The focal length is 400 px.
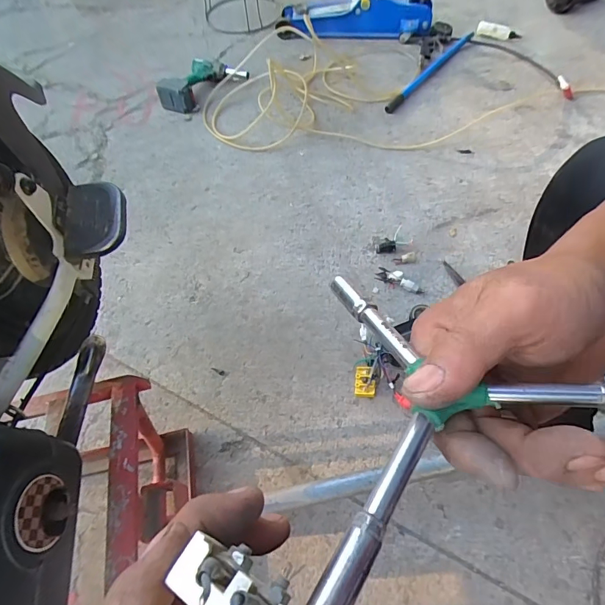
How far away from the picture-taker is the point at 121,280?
903 millimetres

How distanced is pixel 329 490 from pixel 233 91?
113.3cm

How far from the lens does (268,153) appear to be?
1.10 m

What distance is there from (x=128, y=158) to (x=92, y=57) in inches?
23.61

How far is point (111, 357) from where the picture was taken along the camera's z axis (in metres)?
0.81

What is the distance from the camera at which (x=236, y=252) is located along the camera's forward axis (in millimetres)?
927

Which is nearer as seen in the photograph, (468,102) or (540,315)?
(540,315)

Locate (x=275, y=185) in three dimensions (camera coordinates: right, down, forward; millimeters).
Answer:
(-71, -306, 1053)

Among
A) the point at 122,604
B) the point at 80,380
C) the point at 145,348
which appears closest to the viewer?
the point at 122,604

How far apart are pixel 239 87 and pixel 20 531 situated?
123.0 centimetres

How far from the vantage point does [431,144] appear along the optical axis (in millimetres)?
1078

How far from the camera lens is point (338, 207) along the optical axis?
991mm

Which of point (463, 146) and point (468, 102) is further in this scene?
point (468, 102)

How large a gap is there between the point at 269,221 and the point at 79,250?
0.53 m

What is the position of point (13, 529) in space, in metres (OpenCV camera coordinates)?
(-0.226, 0.178, 0.314)

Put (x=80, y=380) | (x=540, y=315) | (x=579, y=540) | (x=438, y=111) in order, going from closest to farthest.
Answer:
(x=540, y=315) < (x=80, y=380) < (x=579, y=540) < (x=438, y=111)

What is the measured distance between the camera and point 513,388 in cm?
17.0

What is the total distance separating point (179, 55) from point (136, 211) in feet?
2.31

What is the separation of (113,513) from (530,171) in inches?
43.79

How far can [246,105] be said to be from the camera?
1.24 metres

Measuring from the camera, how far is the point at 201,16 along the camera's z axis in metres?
1.51

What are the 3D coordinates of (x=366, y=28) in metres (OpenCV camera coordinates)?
(0.214, -0.911, 1.337)

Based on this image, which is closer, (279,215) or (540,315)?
(540,315)
